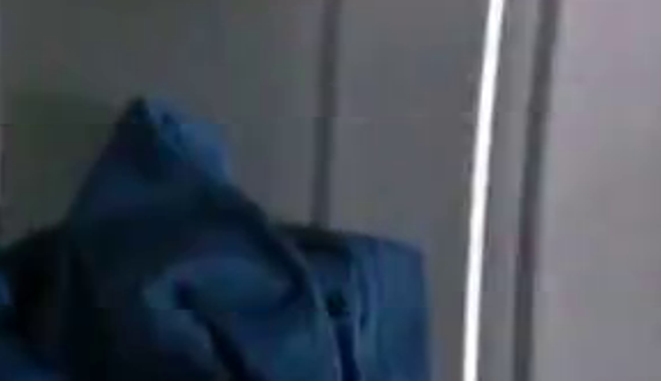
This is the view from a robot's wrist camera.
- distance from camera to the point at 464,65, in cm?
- about 19.3 centimetres
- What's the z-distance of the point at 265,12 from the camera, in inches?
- about 7.1 inches
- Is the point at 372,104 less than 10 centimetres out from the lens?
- nope
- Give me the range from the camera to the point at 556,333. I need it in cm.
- about 20.3 centimetres
